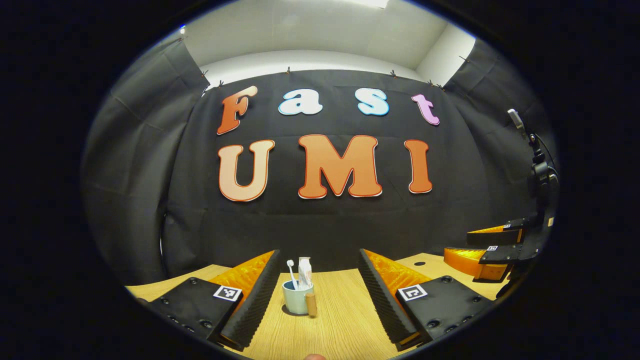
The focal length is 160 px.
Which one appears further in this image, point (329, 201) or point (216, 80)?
point (216, 80)

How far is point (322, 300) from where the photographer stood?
0.405 m

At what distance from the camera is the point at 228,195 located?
28.37 inches

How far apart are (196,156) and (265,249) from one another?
0.703m

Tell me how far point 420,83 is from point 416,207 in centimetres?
120.5

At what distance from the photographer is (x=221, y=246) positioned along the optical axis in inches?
26.14

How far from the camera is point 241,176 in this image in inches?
29.35

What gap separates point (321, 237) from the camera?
711mm

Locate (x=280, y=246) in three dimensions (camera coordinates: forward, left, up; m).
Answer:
(0.691, 0.190, -0.334)

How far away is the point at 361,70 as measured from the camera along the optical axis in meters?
0.927

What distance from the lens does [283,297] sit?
41.8 cm

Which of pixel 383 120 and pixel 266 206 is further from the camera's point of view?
pixel 383 120

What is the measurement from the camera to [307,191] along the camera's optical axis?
2.410 feet

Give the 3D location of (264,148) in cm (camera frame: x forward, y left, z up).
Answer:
(76.8, 28.7, 20.9)

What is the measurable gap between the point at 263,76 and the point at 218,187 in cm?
95.6

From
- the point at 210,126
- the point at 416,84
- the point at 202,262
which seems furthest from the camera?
the point at 416,84

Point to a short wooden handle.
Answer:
(311, 303)

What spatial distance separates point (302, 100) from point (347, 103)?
0.884 feet
